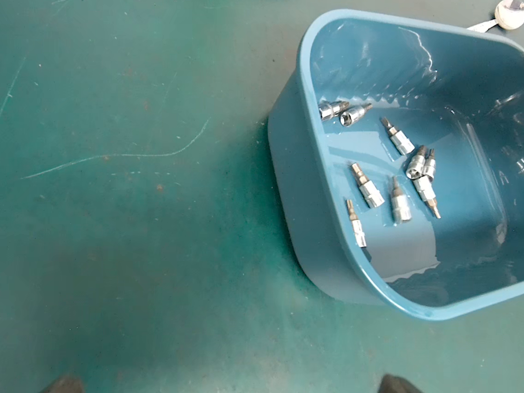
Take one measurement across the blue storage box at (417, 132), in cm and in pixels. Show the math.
Actual span ≈ 16.1 cm
Edges: (377, 13), (477, 309)
Span in the image = sqrt((477 - 377)^2 + (309 - 13)^2) = 312 px
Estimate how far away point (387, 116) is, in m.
0.258
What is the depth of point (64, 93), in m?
0.173
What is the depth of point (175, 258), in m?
0.171
